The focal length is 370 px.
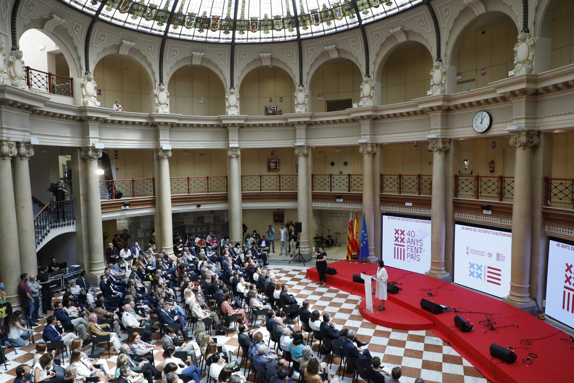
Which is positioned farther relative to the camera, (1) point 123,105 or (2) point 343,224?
(2) point 343,224

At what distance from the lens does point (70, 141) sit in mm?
15266

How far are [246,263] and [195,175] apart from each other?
28.0 ft

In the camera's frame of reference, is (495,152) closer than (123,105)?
Yes

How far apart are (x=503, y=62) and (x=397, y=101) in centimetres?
508

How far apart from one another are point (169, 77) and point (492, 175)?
15581mm

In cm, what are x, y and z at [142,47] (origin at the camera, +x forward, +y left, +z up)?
(1775, 687, 687)

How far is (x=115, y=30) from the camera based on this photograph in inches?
654

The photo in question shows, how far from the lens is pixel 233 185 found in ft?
65.5

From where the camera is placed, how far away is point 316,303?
45.4 feet

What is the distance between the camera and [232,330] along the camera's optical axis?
1188 centimetres

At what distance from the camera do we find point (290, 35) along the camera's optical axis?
18922 millimetres

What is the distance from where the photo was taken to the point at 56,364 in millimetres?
8594

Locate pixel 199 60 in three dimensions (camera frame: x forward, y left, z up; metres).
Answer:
(19.11, 4.48, 6.69)

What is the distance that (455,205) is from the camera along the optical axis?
49.7ft

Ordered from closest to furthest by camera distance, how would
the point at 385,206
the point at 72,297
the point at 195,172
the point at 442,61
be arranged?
the point at 72,297
the point at 442,61
the point at 385,206
the point at 195,172

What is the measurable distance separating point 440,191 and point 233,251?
974cm

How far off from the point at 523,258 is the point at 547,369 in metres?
4.48

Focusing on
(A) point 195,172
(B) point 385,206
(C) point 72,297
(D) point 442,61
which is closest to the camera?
(C) point 72,297

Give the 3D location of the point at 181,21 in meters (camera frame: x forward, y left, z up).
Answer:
(17.84, 5.04, 8.13)

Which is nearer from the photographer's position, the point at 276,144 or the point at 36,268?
the point at 36,268

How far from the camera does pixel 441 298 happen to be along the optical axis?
13.0m

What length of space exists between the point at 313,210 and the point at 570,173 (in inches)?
470
